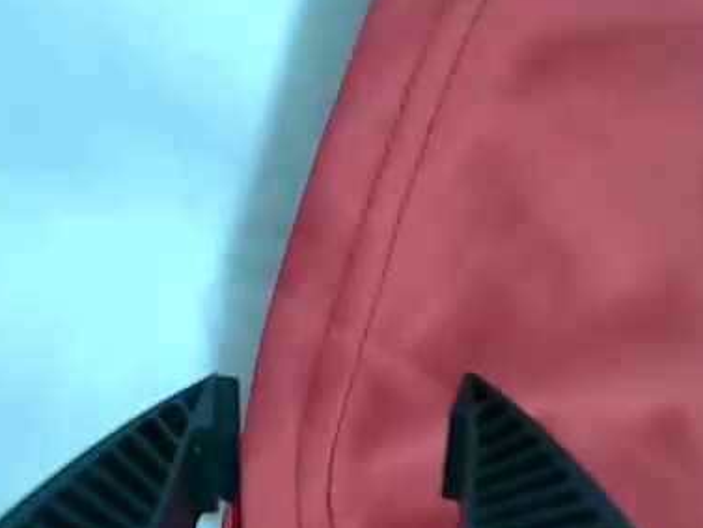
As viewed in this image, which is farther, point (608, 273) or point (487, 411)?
point (608, 273)

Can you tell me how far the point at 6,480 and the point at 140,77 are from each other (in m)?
0.090

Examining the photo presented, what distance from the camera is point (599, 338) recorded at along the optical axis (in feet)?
0.566

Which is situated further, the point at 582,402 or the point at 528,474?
the point at 582,402

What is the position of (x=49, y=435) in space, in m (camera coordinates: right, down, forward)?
(-0.064, 0.036, 0.172)

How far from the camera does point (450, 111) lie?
16.1cm

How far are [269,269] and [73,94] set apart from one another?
51 millimetres

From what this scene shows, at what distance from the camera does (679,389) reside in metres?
0.175

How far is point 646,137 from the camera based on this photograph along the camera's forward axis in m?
0.168

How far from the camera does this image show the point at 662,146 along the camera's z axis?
169mm

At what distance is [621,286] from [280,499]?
79 millimetres

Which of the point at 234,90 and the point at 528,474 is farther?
the point at 234,90

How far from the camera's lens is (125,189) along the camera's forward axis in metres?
0.164

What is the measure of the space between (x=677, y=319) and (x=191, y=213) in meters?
0.099

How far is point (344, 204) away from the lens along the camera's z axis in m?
0.158

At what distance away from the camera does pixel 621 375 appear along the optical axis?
0.174 meters

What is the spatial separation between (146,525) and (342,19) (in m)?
0.102

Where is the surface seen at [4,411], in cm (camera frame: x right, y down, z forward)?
(-7.3, 3.1, 17.1)

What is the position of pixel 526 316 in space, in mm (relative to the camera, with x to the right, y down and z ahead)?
(35, 10, 171)

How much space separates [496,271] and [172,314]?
0.215ft

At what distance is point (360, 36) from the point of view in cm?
15.5
